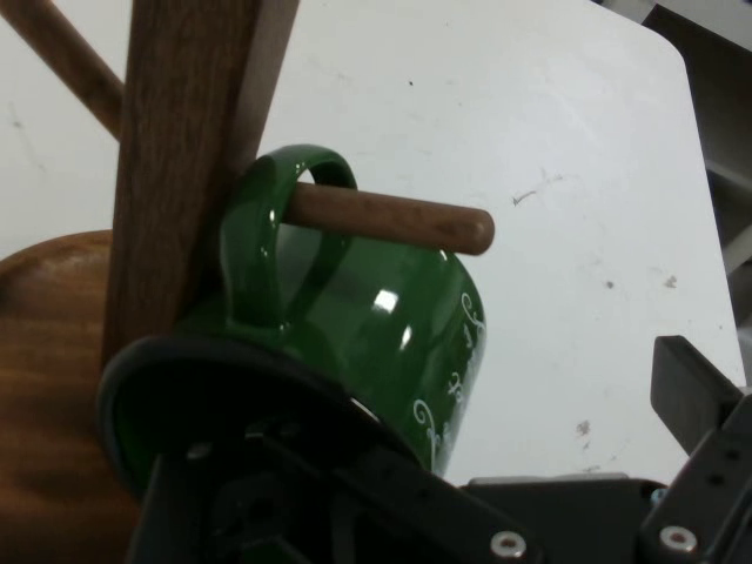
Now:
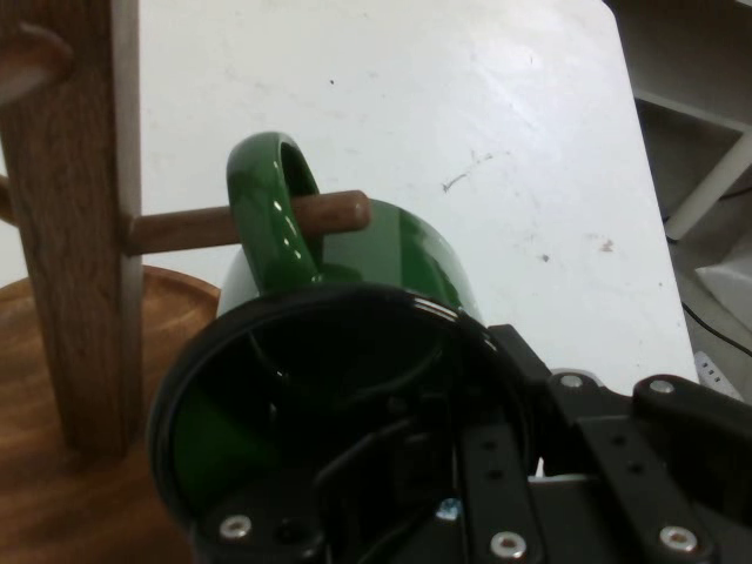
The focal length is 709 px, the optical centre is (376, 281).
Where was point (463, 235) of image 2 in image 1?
[530, 250]
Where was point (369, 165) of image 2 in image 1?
[442, 168]
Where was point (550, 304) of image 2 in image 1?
[612, 331]
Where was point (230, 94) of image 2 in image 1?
[312, 80]
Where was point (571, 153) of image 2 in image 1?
[639, 185]
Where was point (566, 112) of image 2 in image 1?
[636, 145]
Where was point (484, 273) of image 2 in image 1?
[549, 290]
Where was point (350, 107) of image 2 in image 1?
[427, 110]
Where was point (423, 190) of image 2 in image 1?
[493, 201]
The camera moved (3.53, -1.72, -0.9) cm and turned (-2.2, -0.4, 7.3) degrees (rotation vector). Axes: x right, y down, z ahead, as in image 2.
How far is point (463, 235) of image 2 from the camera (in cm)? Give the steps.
In image 1: (530, 250)
Lens distortion: small
Without the rotation = (530, 250) rotated by (2.2, 0.4, -7.3) degrees = (529, 203)
Shift in x = 529 − 463 = 66 px
Pixels from centre = 529 − 376 = 153 px
Depth = (focal length × move right − pixels from centre × move ahead) / shift = (709 × 3.53 − 153 × (-0.9)) / 66 = (2502.77 − (-137.7)) / 66 = 2640.47 / 66 = 40.0 cm
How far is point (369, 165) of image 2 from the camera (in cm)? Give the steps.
In image 1: (442, 168)
Lens distortion: small
Without the rotation = (442, 168) rotated by (2.2, 0.4, -7.3) degrees = (431, 132)
Shift in x = 431 − 369 = 62 px
Pixels from centre = 431 − 376 = 55 px
Depth = (focal length × move right − pixels from centre × move ahead) / shift = (709 × 3.53 − 55 × (-0.9)) / 62 = (2502.77 − (-49.5)) / 62 = 2552.27 / 62 = 41.2 cm
